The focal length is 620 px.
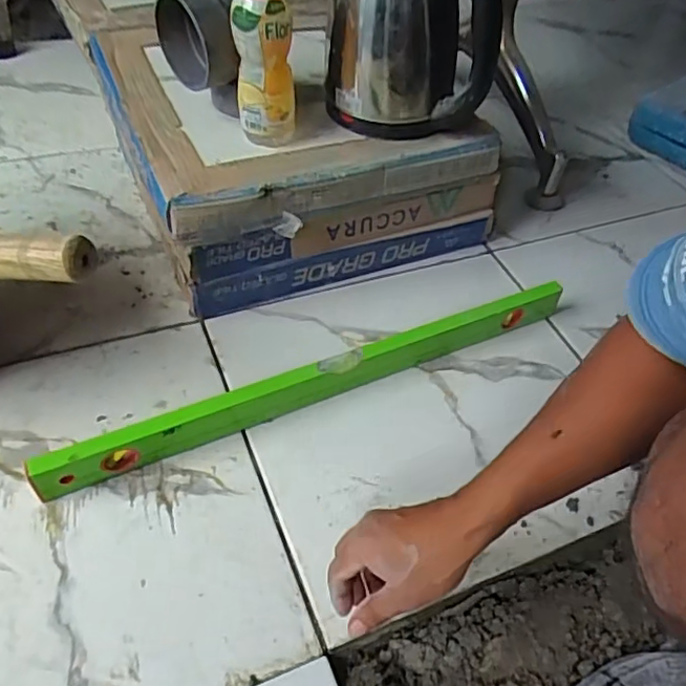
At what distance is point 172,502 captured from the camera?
23.02 inches

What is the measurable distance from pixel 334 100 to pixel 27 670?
0.644 meters

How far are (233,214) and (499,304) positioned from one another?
12.42 inches

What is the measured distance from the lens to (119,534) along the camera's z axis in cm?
56.3

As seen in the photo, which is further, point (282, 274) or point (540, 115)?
point (540, 115)

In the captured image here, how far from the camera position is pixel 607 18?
1.483m

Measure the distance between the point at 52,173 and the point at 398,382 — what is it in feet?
2.022

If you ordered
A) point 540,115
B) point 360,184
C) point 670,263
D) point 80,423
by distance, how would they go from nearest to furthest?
point 670,263
point 80,423
point 360,184
point 540,115

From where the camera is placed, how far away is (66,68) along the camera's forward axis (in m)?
1.161

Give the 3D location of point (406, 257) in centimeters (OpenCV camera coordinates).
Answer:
(8.5, -11.2, 81.9)

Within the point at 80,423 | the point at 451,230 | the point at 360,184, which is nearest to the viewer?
the point at 80,423

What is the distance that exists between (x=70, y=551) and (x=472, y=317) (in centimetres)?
46.5

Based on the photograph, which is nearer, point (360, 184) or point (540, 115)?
point (360, 184)

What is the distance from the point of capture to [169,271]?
31.93 inches

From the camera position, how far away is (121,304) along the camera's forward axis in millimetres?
762

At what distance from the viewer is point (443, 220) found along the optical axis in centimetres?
81.1

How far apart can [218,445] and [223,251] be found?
21.4cm

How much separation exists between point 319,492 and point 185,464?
5.28 inches

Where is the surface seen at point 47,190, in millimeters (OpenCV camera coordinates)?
(-417, -216, 923)

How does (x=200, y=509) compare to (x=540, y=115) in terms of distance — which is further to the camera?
(x=540, y=115)

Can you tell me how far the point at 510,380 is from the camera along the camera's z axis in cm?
70.5

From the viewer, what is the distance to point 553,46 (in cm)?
149.7

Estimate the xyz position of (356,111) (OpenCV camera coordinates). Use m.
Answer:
(0.016, -0.264, 0.723)
